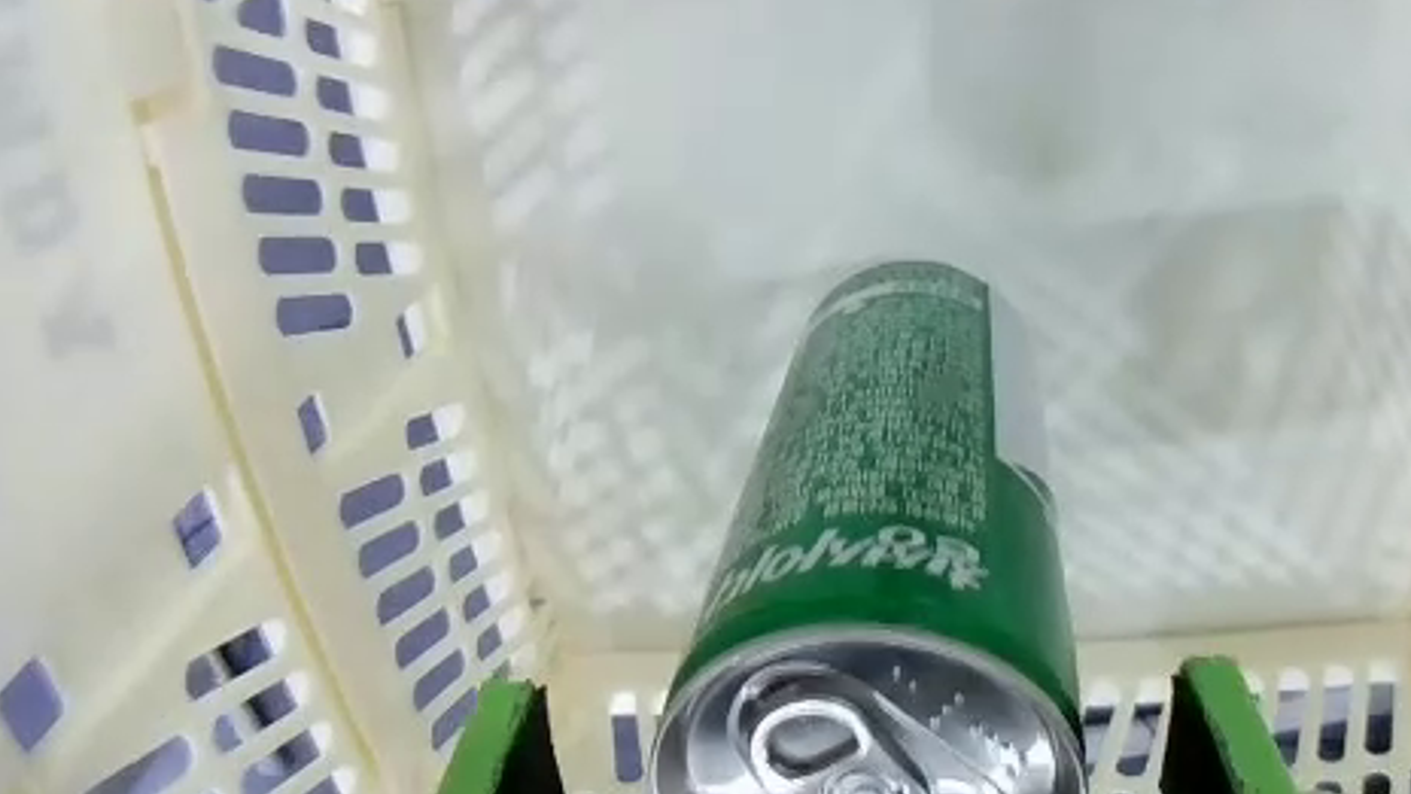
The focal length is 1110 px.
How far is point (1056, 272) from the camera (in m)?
0.231
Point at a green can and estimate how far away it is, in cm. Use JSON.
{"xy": [871, 737], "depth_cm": 12.0}
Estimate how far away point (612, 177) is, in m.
0.229
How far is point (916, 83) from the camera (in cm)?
21.6
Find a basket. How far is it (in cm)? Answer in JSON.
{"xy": [424, 53], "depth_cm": 21.7}
